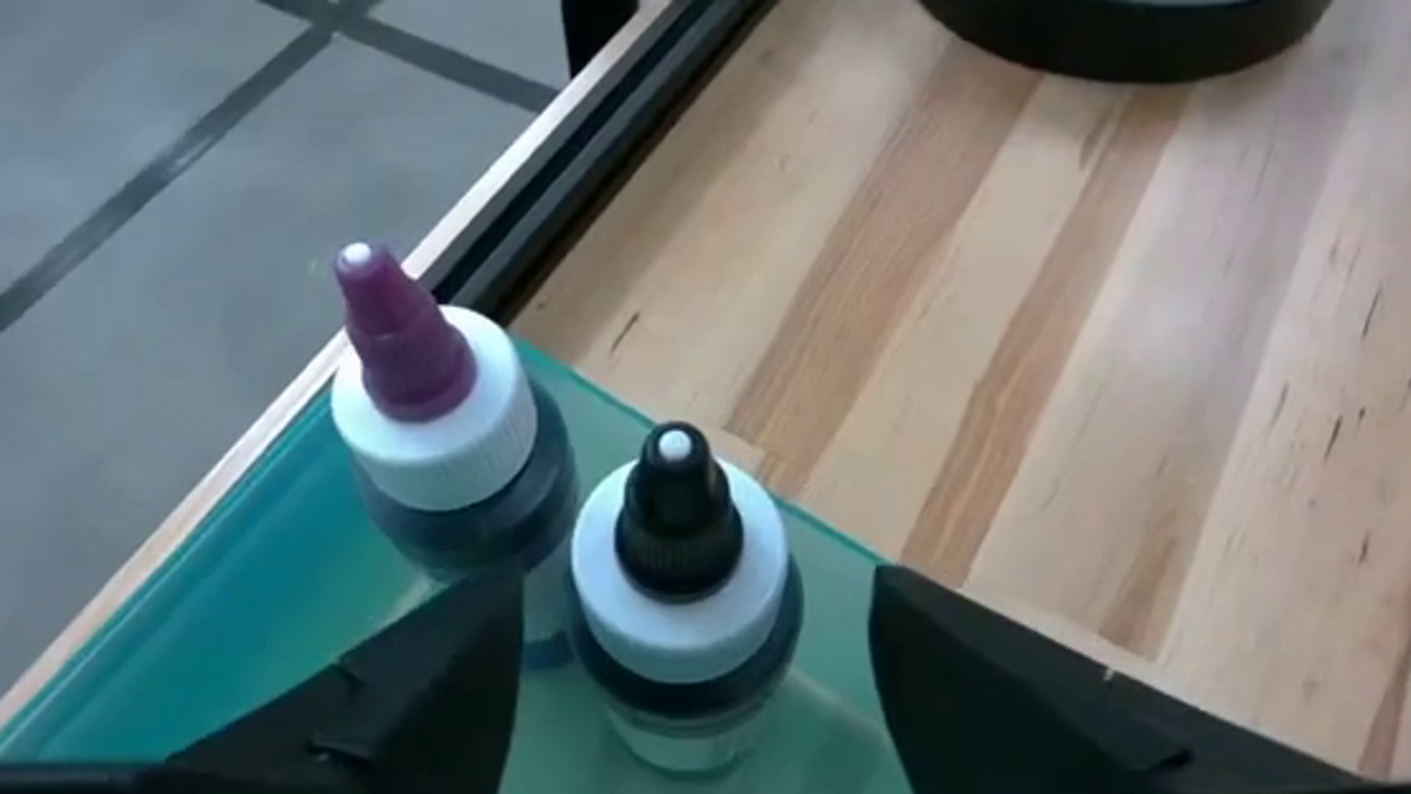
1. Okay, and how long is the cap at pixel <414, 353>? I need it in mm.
25 millimetres.
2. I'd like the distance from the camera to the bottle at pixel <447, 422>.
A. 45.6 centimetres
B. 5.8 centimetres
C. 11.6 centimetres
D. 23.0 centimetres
C
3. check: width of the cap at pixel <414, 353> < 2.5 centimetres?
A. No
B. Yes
B
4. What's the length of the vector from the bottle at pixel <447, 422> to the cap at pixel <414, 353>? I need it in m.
0.011 metres.
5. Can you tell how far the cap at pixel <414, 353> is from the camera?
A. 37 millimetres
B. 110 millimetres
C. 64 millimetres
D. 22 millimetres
B
